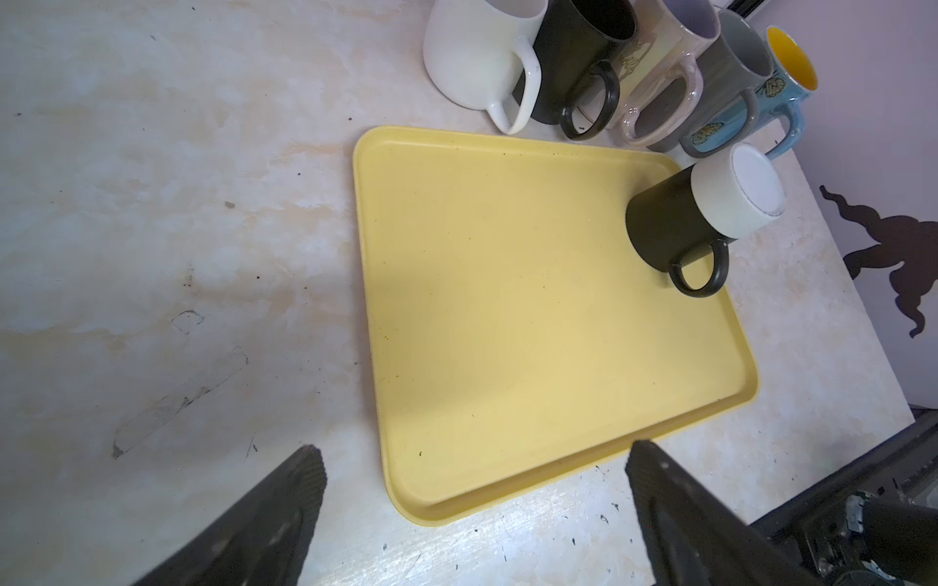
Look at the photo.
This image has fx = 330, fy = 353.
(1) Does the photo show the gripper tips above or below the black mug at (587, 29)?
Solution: The gripper tips appear below the black mug at (587, 29) in the photo.
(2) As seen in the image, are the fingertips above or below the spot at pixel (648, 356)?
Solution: The fingertips appear below the spot at pixel (648, 356) in the image.
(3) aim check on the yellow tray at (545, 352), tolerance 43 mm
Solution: No.
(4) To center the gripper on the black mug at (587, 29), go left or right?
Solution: Right, as far as I can tell.
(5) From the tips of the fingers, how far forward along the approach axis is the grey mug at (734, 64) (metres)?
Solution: Still 0.296 m.
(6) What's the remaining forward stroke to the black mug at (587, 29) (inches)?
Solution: 10.2 in forward.
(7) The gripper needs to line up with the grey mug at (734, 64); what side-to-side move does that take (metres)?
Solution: Maybe 0.250 m to the right.
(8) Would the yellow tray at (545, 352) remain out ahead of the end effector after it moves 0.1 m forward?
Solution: Yes.
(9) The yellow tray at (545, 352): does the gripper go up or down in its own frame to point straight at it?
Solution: Move down.
